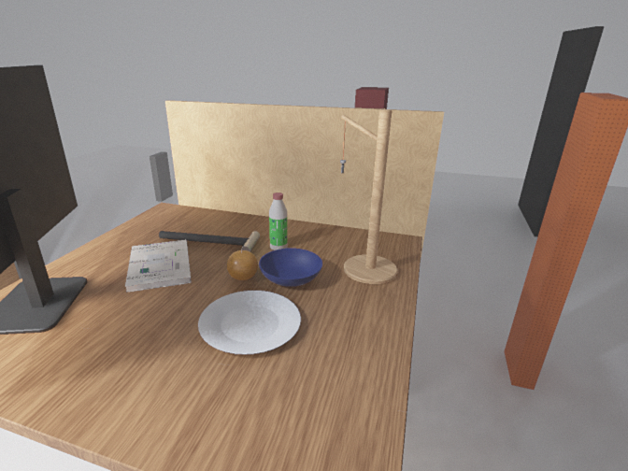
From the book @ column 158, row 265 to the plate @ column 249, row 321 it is 35.3 cm.
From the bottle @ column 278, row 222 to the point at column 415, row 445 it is 110.8 cm.
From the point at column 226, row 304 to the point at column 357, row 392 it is 36.7 cm.
